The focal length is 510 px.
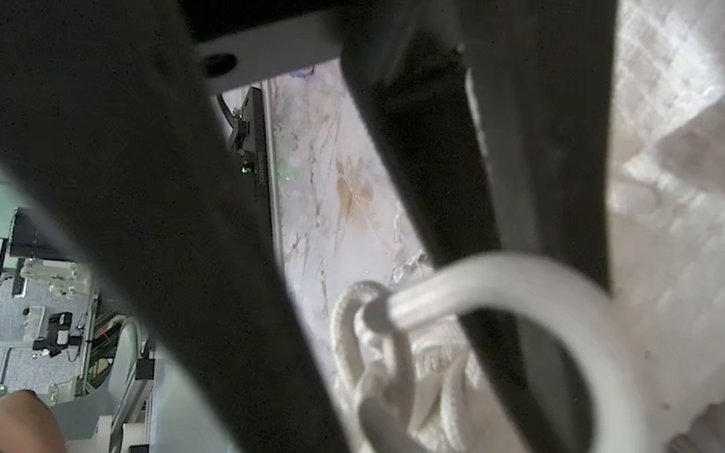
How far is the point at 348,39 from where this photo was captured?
86 millimetres

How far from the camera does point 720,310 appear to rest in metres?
0.09

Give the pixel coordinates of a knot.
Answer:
(372, 338)

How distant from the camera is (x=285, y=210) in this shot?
1.312ft

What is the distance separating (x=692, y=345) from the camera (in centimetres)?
9.2
